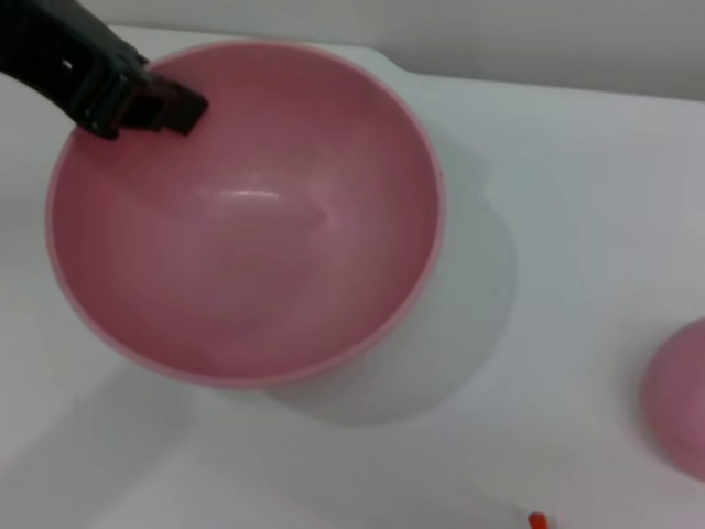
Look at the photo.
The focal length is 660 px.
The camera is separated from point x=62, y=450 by 323 mm.
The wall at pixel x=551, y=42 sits 421 mm from the camera.
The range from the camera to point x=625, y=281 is 308 mm.
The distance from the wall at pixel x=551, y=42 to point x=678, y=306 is 204 mm.
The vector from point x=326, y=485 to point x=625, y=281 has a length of 162 mm.
